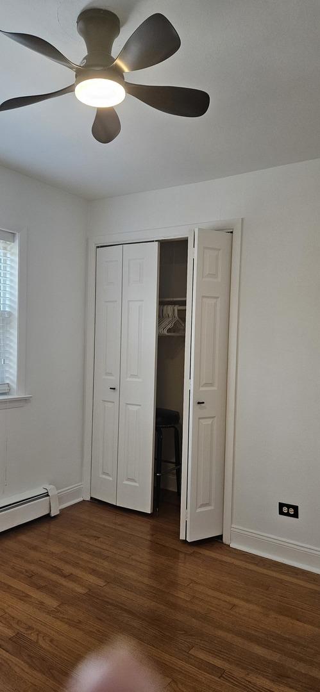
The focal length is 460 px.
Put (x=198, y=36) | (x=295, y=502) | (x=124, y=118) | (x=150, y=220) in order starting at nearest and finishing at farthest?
(x=198, y=36) < (x=124, y=118) < (x=295, y=502) < (x=150, y=220)

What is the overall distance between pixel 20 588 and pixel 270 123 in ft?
9.52

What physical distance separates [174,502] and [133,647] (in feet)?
6.43

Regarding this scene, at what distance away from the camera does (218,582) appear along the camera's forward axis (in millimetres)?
2742

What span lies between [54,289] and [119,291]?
20.6 inches

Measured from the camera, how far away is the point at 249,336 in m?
3.20

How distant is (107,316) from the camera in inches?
154

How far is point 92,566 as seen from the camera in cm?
288

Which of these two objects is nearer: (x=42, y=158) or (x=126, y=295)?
(x=42, y=158)

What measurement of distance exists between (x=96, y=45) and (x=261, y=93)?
0.85 metres

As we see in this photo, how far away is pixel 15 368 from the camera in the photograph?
11.3 feet

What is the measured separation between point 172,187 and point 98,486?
255cm

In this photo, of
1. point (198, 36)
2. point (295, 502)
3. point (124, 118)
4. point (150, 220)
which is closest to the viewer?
point (198, 36)

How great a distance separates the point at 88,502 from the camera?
4.00m

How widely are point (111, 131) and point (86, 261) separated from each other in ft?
6.83

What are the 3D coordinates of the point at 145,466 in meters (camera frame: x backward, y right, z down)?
(-3.69, -0.12, 0.96)

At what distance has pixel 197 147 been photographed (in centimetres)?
279

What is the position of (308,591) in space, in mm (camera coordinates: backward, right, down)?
(-2684, 862, 1432)

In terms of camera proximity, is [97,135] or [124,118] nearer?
[97,135]

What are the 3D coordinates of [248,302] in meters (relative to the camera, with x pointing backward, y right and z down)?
(-3.21, 0.62, -0.31)

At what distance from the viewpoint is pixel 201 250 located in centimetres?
316

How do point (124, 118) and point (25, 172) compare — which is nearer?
point (124, 118)

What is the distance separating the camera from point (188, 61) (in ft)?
6.28
